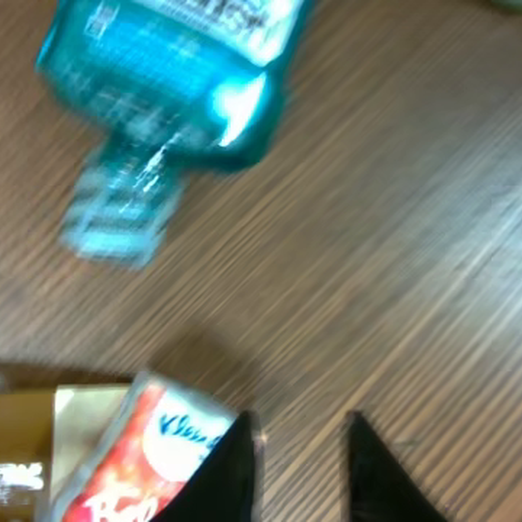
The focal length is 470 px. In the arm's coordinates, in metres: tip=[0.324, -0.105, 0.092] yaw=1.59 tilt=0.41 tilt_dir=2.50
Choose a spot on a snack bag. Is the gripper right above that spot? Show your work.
Snack bag: at (168, 427)
Where the gripper would land: (238, 318)
Offset right in the picture ≈ -0.029 m
Offset up in the picture ≈ -0.042 m
Picture right, in the arm's axes = (cos(yaw), sin(yaw)) = (cos(1.59), sin(1.59)) = (-0.019, 1.000)
Picture up, in the arm's axes = (-sin(yaw), cos(yaw)) = (-1.000, -0.019)
Move = offset right * picture right + offset up * picture up = -0.029 * (-0.019, 1.000) + (-0.042) * (-1.000, -0.019) = (0.043, -0.028) m
New position = tip + move = (0.324, -0.105) + (0.043, -0.028) = (0.367, -0.133) m
Length of the move = sqrt(0.043^2 + (-0.028)^2) = 0.051 m
Lined up (within 0.02 m)? 0.051 >= 0.02, so no
